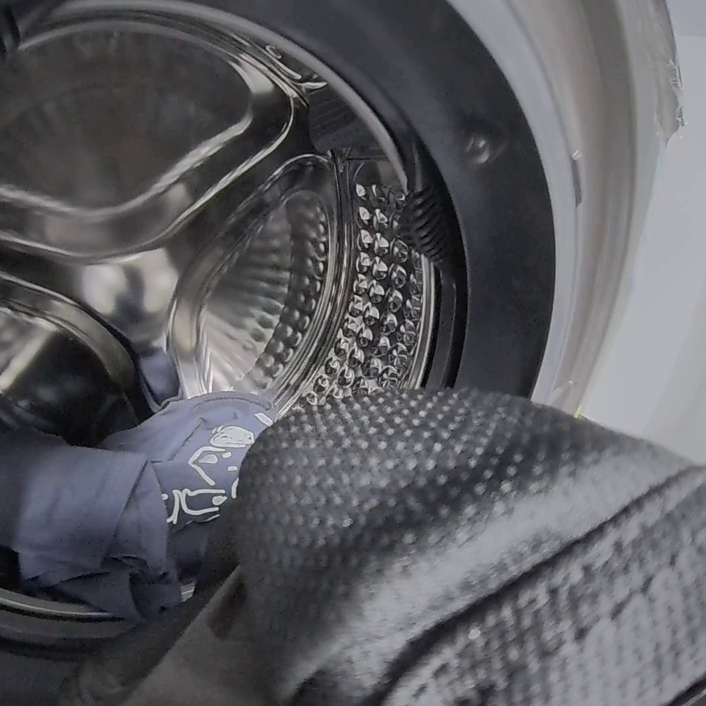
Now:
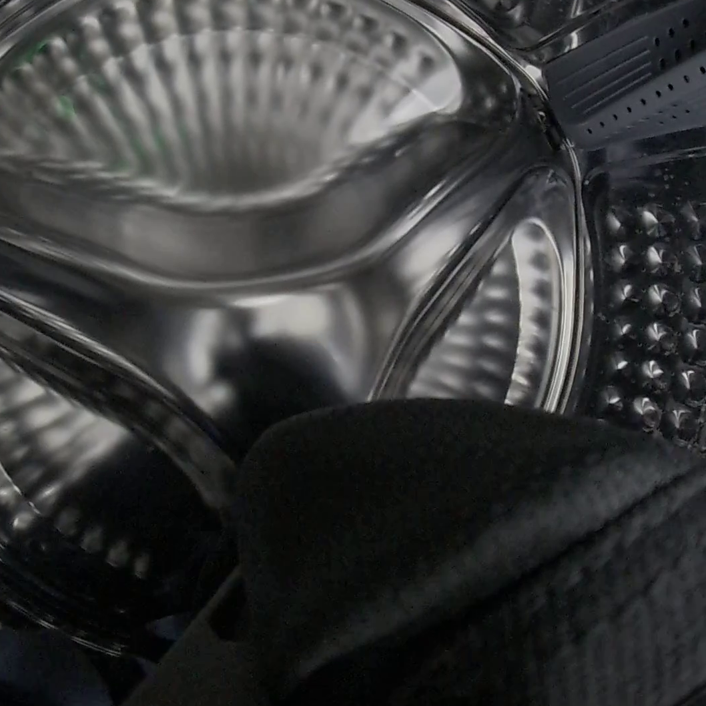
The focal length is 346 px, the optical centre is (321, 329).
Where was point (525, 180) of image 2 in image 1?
[293, 165]
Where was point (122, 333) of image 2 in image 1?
[51, 279]
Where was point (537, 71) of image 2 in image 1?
[305, 94]
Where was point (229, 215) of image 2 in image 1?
[99, 211]
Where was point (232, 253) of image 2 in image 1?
[102, 232]
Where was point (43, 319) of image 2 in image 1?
out of view
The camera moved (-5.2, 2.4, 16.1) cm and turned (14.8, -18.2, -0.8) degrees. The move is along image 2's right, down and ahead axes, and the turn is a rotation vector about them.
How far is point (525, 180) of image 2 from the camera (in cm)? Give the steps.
Same point in image 1: (293, 165)
Lens distortion: too large to triangulate
Depth by eye: about 19.9 cm
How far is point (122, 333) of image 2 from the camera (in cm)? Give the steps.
Same point in image 1: (51, 279)
Lens distortion: too large to triangulate
Depth by eye: about 14.5 cm
